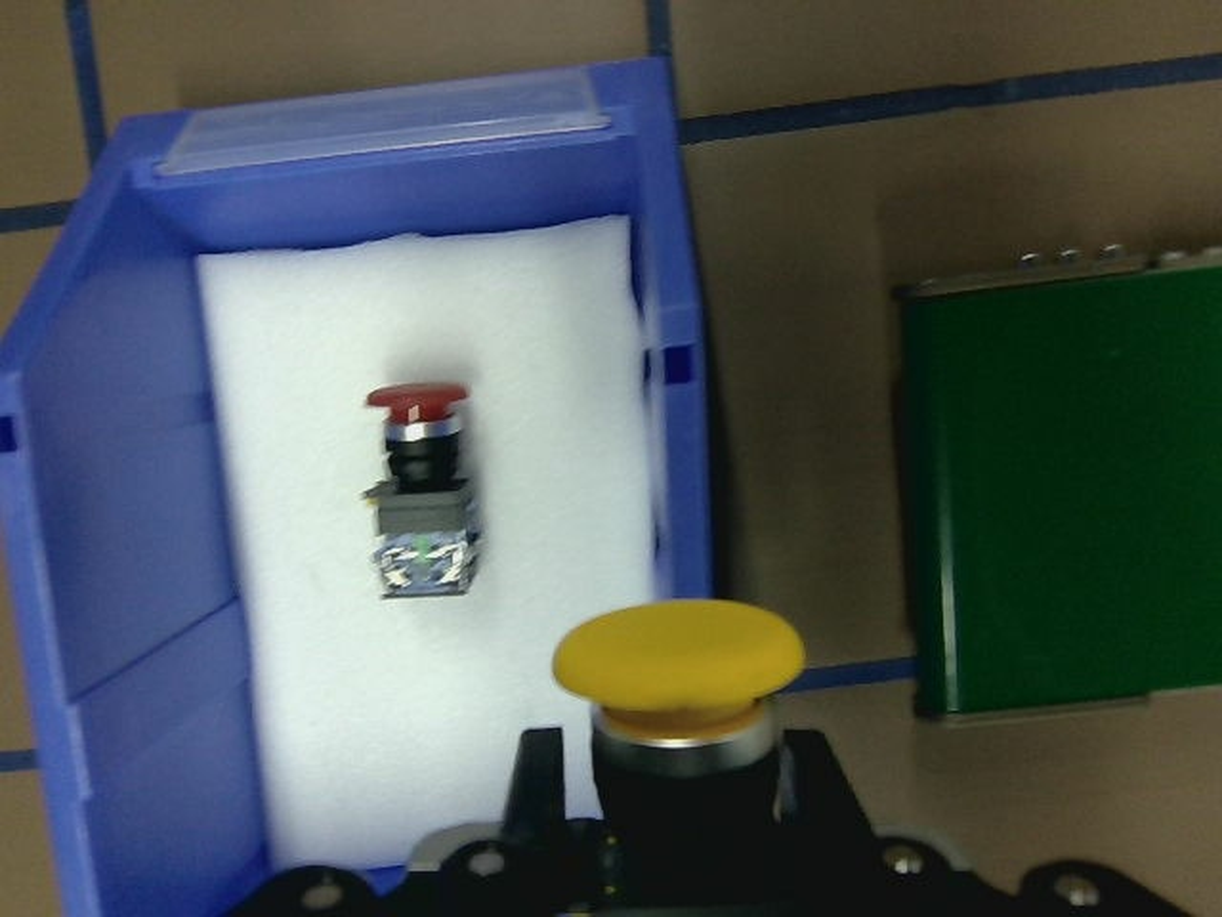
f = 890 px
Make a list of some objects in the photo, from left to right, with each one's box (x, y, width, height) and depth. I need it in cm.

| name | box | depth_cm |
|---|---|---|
| blue plastic bin | [0, 61, 710, 856] | 29.0 |
| white foam sheet | [199, 218, 454, 649] | 36.9 |
| red push button | [367, 382, 101, 44] | 32.0 |
| green metal box | [901, 250, 321, 466] | 31.3 |

